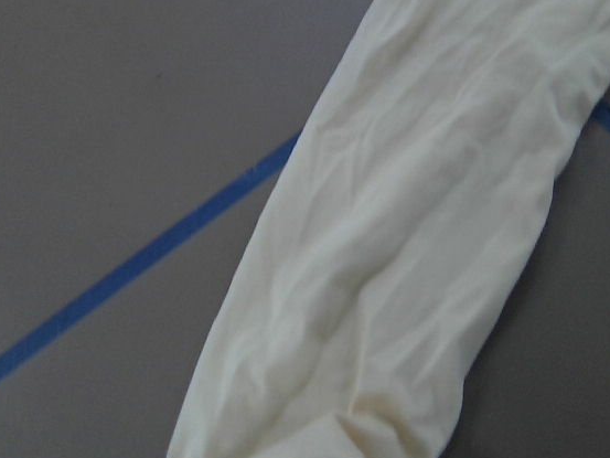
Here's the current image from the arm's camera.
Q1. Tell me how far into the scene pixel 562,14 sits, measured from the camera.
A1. 236 millimeters

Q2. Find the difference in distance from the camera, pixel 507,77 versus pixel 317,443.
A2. 42 millimeters

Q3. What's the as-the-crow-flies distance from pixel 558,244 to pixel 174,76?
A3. 199 millimeters

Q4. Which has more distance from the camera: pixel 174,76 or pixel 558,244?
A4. pixel 174,76

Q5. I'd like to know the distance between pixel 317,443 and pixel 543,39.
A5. 200 millimeters

